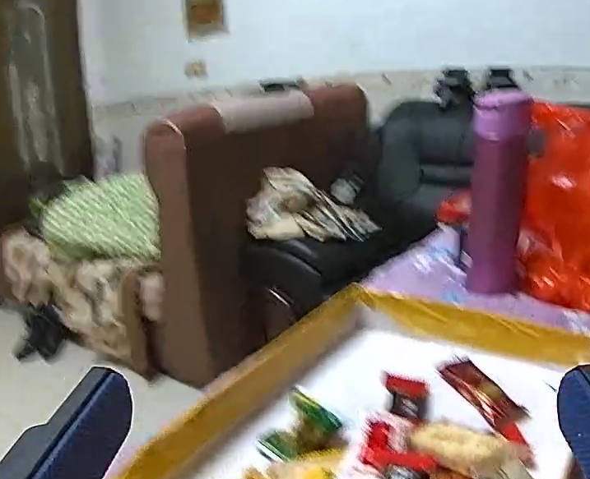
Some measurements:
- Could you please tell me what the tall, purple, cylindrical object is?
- A flask or bottle
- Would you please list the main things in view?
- Wrapped snacks, a box, a flask, a red plastic bag, sofas, cloths and a door
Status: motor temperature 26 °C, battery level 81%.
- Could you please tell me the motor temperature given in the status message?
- The motor temperature is 26 °C.
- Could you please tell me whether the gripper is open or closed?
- The gripper is open.
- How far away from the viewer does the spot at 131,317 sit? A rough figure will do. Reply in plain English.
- About 1.7 m.
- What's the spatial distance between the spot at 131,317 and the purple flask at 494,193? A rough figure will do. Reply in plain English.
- Somewhere around 1.5 m.
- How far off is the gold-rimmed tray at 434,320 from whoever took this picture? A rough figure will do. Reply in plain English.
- Roughly 0.4 m.
